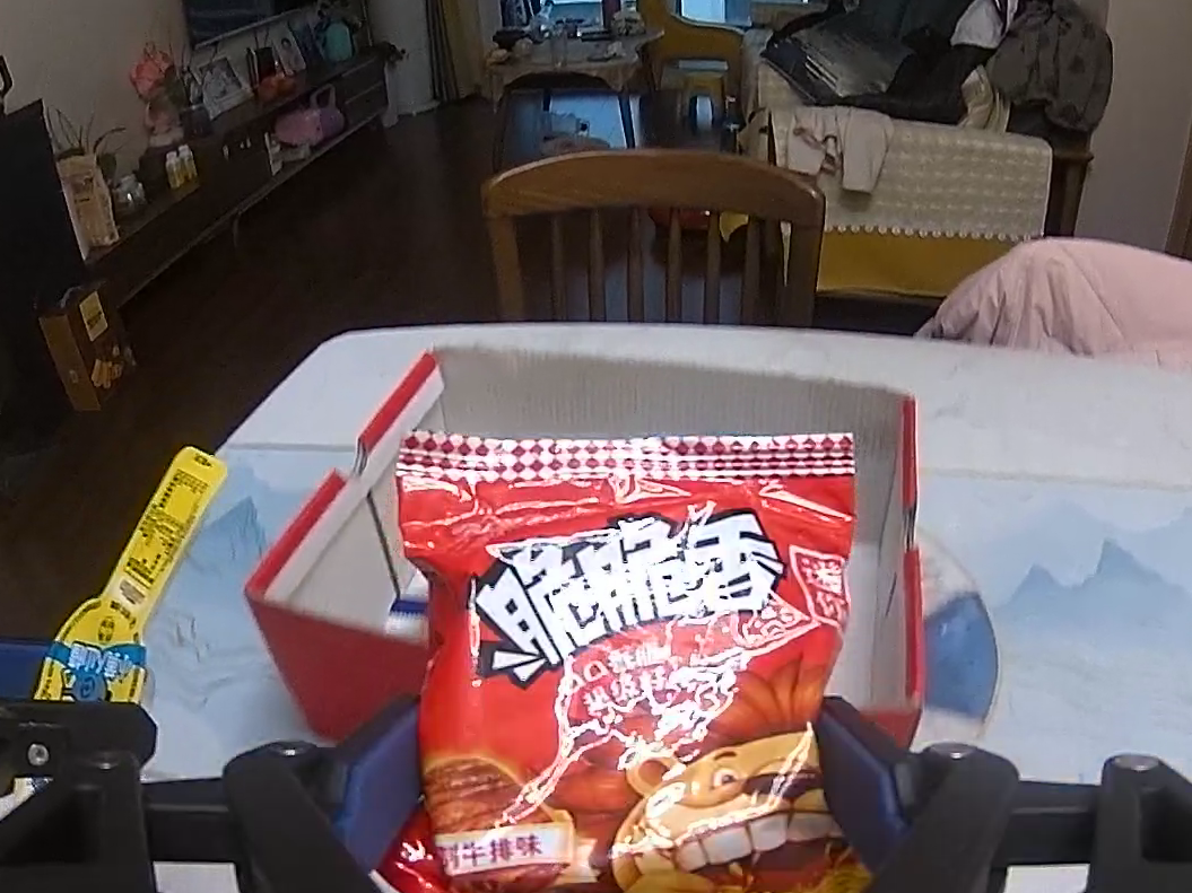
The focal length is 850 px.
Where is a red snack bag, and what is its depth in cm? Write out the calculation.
Location: (631, 648)
Endpoints: (424, 676), (832, 677)
Apparent size = sqrt((832 - 424)^2 + (677 - 676)^2) = 408 px
Physical size ≈ 6.8 cm
Depth = focal length * physical size / apparent size = 850 * 6.8 / 408 = 14.2 cm
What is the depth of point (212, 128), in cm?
280.9
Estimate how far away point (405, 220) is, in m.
2.964
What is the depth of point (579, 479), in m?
0.157
